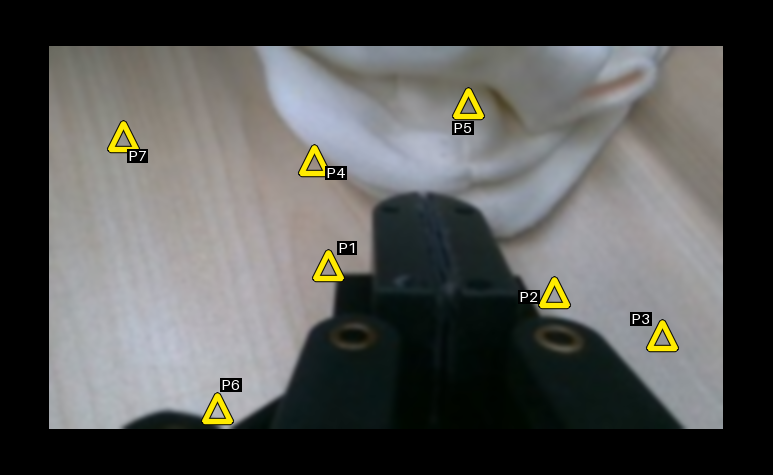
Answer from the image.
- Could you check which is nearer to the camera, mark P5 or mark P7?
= mark P5
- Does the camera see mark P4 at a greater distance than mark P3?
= Yes.
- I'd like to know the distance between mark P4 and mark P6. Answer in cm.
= 6.3
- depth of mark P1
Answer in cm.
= 13.5
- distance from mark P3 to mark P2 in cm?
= 2.2
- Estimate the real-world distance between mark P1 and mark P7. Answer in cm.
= 7.1
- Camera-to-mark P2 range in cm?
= 12.8
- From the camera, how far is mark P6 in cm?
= 12.3
